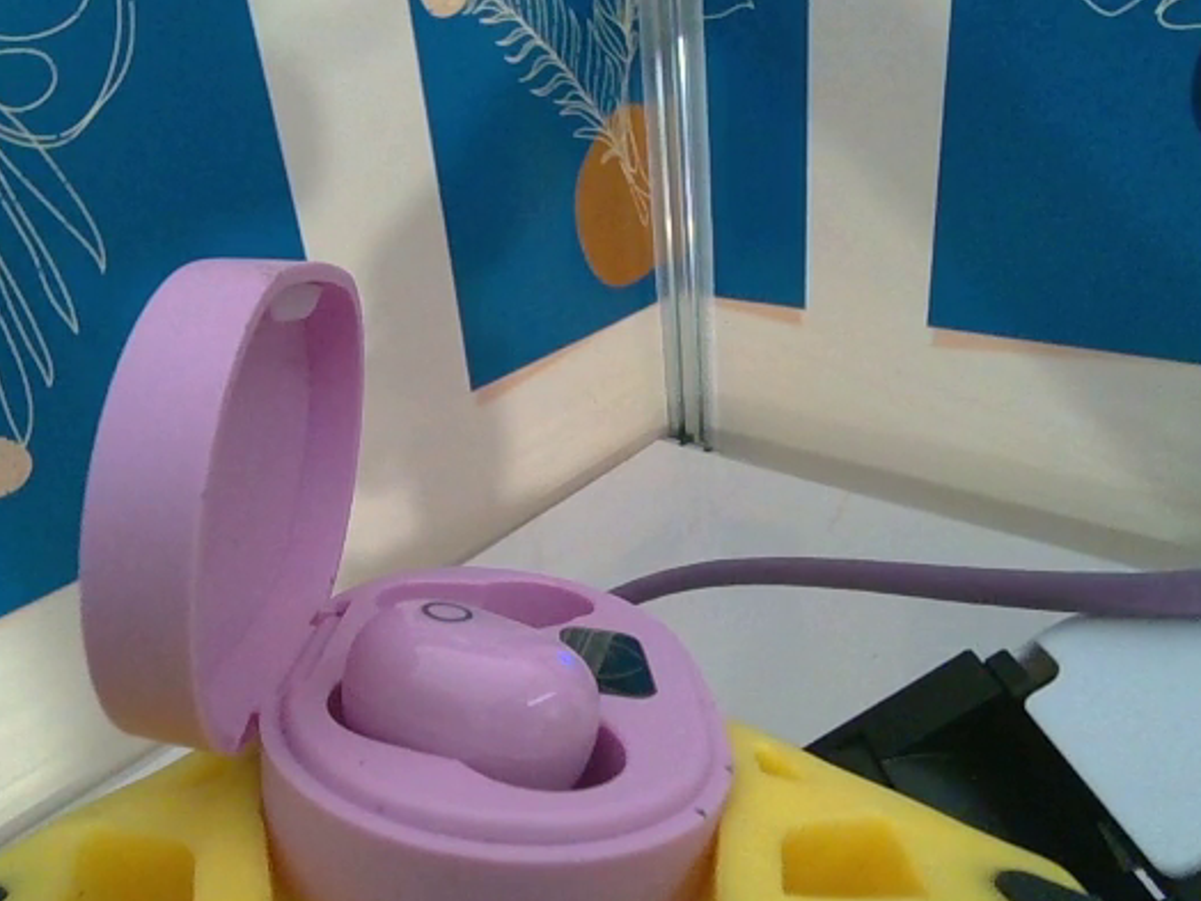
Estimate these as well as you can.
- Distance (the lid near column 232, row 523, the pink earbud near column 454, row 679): 3cm
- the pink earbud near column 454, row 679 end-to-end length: 2cm
